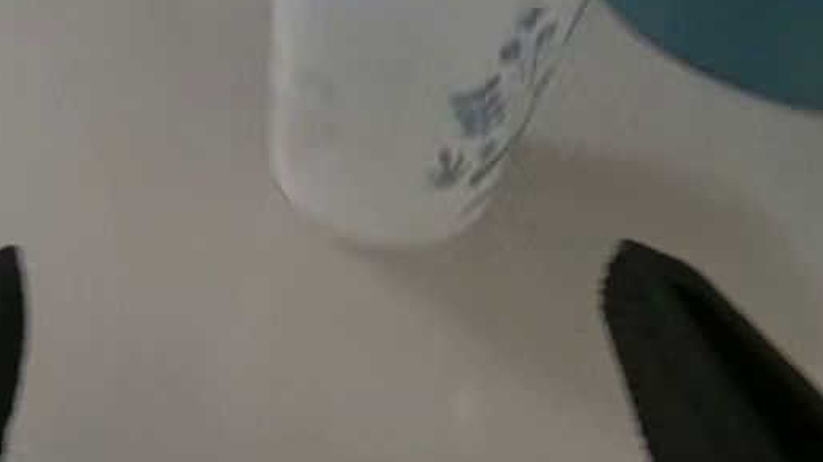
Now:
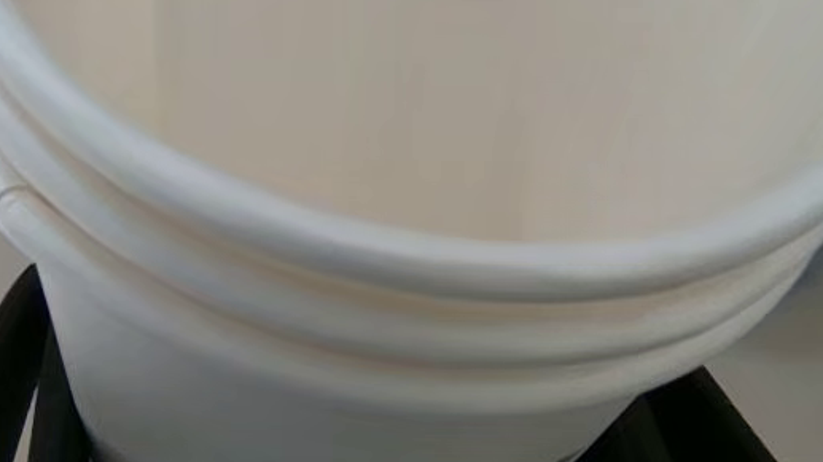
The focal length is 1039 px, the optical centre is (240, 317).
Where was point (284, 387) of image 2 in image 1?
moved
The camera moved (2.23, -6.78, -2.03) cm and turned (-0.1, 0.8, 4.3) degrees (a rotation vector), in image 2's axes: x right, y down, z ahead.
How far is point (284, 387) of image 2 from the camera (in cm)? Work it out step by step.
Same point in image 1: it moved, so can't triangulate
Depth ~ 7.5 cm
